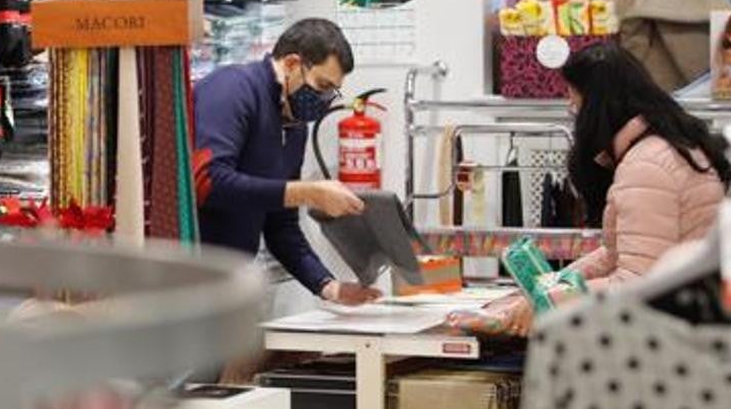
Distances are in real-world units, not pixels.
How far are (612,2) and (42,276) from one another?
751 cm

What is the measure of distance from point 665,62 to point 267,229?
2881mm

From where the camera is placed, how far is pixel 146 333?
1560mm

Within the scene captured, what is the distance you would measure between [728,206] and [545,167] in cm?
674

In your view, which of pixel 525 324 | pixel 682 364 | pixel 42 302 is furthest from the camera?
pixel 525 324

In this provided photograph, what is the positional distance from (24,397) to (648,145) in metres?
4.57

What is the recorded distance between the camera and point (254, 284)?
1754 millimetres

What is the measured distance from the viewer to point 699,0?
9374 mm

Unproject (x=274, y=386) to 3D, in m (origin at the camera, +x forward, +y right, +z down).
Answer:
(6.68, -0.28, 0.56)

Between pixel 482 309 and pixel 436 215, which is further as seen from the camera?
pixel 436 215

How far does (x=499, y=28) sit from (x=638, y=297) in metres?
7.20

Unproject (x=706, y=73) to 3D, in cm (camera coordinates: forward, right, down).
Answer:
(926, 144, -55)

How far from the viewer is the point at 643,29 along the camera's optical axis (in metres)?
9.40

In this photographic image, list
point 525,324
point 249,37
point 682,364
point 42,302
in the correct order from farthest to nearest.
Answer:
point 249,37 > point 525,324 > point 42,302 > point 682,364

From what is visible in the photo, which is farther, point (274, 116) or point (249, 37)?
point (249, 37)

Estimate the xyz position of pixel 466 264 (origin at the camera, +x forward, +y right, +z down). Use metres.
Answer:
(10.03, 0.46, 0.28)

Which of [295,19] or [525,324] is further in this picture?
[295,19]

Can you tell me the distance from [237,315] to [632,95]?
4519 mm

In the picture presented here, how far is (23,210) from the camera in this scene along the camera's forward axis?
4.97 meters

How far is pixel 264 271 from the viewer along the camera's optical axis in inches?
374

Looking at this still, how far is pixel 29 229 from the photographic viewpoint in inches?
191

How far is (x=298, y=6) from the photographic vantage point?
10.5 m

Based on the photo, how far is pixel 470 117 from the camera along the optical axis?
10038 mm
